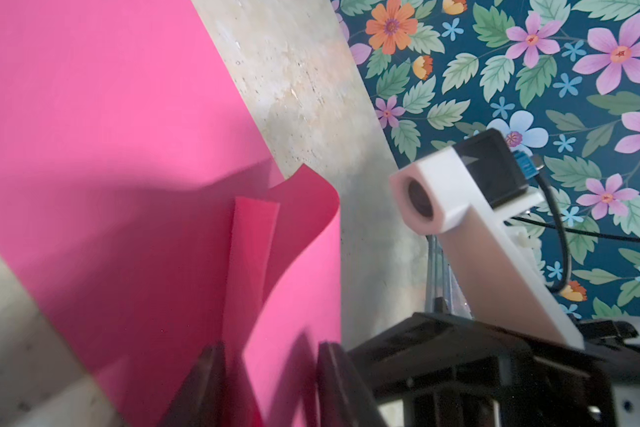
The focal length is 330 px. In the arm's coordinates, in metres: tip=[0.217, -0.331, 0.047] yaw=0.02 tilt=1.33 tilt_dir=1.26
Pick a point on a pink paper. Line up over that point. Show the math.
Pink paper: at (56, 86)
Where the gripper would land: (277, 359)
Gap right in the picture ≈ -0.075 m
Gap up in the picture ≈ 0.067 m
Picture right, in the arm's axes = (cos(yaw), sin(yaw)) = (cos(0.02), sin(0.02)) = (1.000, 0.020)
Picture up, in the arm's axes = (-sin(yaw), cos(yaw)) = (-0.020, 1.000)
Move = gap right × picture right + gap up × picture up = -0.075 × (1.000, 0.020) + 0.067 × (-0.020, 1.000) = (-0.076, 0.066) m
New position = tip + move = (0.217, -0.331) + (-0.076, 0.066) = (0.141, -0.265) m
Length of the move = √((-0.076)² + 0.066²) = 0.101 m
Lined up to begin with (within 0.02 m)? 0.101 ≥ 0.02, so no
